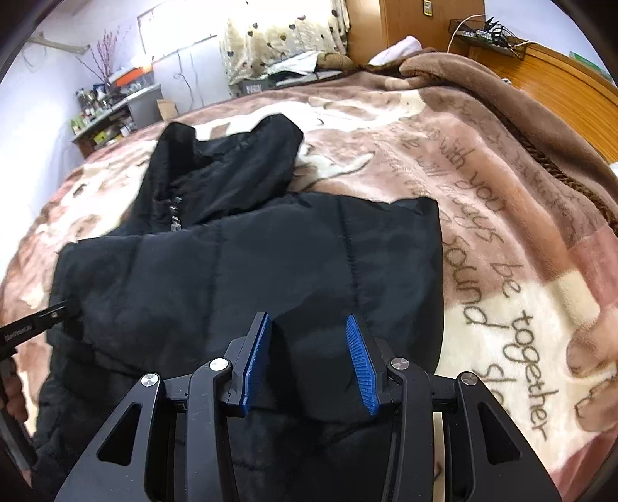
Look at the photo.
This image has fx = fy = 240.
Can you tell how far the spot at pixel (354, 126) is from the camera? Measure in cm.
It's roughly 47.9 cm from the lens.
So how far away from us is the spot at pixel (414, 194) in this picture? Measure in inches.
Looks like 11.1 in.
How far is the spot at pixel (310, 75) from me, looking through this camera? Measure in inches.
Roughly 44.2 in.
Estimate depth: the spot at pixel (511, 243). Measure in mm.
Close to 213 mm.
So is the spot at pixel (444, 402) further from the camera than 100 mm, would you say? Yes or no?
No.
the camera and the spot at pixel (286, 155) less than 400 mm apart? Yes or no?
Yes.
